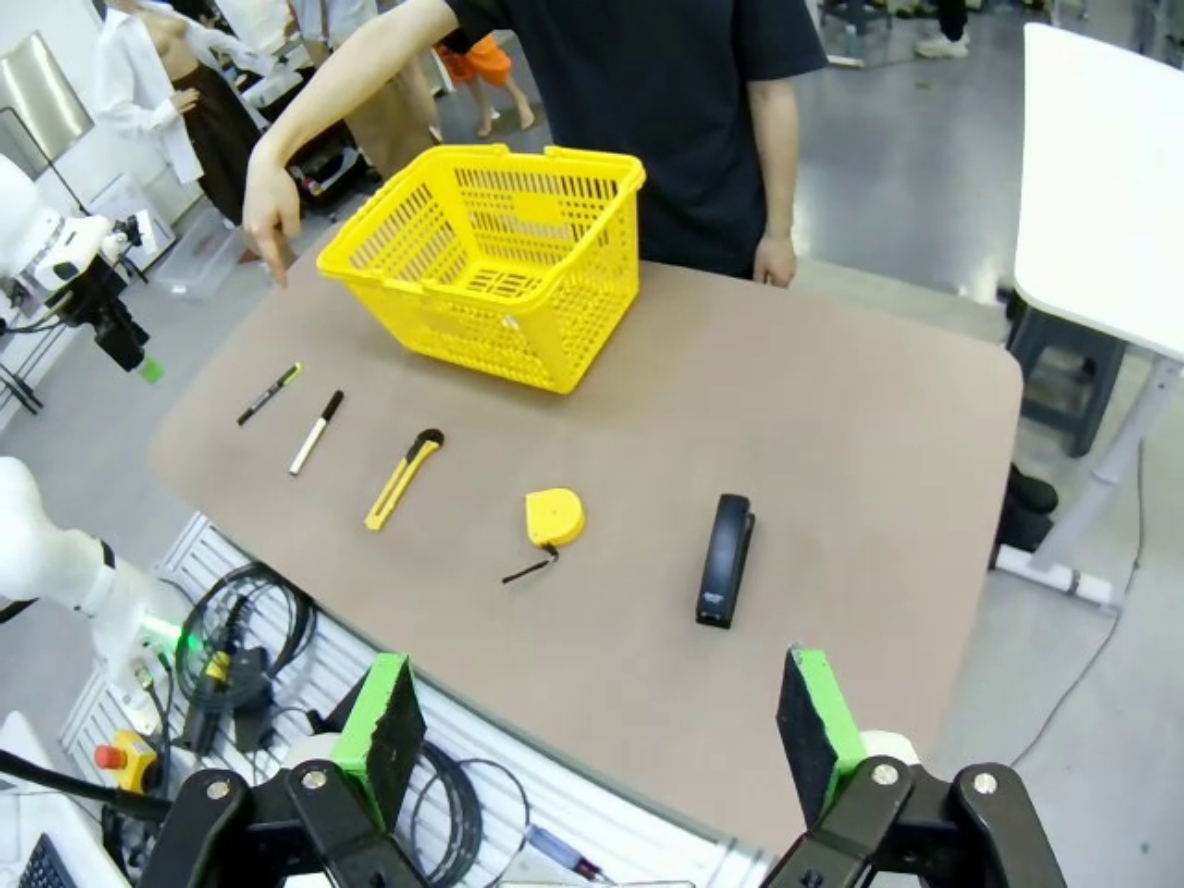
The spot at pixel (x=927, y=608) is 0.000 m above the table.
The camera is 0.590 m above the table.
